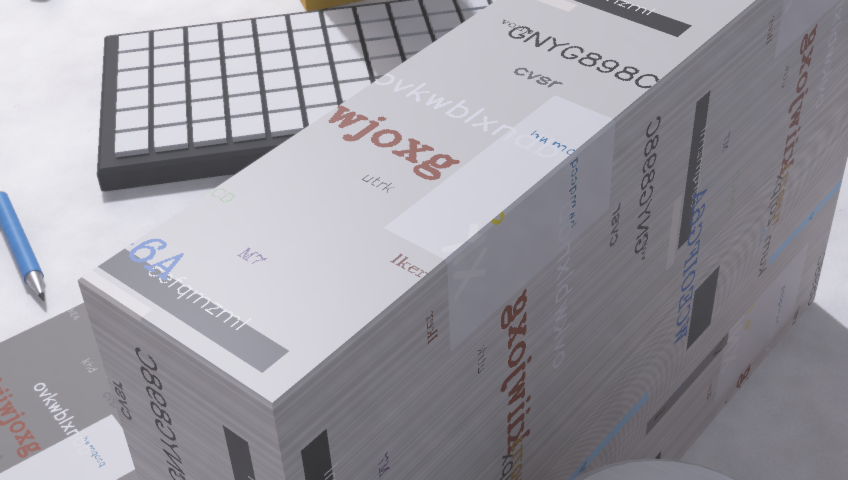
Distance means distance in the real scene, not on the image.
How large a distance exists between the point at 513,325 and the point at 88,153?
382mm

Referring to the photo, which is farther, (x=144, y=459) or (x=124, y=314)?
(x=144, y=459)

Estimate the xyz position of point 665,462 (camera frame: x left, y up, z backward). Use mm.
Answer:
(-63, -58, -314)

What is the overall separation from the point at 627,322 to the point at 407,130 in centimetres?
10.1

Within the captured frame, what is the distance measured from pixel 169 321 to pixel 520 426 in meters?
0.114

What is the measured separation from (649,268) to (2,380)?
0.266 metres

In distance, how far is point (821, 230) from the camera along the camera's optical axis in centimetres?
47.8

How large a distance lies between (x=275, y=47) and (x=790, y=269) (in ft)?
1.029

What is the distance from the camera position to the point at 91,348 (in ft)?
1.593

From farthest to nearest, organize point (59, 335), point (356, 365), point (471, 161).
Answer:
1. point (59, 335)
2. point (471, 161)
3. point (356, 365)

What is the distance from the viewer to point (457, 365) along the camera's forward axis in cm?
27.8

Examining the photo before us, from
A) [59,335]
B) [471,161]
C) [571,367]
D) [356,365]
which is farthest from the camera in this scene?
[59,335]

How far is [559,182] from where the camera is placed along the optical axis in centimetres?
28.1

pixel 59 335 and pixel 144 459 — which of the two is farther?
pixel 59 335

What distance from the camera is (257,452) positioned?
0.242 metres

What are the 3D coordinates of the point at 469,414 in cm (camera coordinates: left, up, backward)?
(-1.1, -4.2, -29.4)

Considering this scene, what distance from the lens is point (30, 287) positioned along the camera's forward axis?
54.1cm

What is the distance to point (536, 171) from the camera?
27.7 centimetres

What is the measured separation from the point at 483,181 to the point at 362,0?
46.9 cm

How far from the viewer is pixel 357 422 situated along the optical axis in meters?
0.253

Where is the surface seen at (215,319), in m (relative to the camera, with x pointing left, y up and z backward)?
(0.042, -0.016, -0.244)

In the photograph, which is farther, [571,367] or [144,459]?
[571,367]

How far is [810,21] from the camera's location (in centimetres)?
37.1
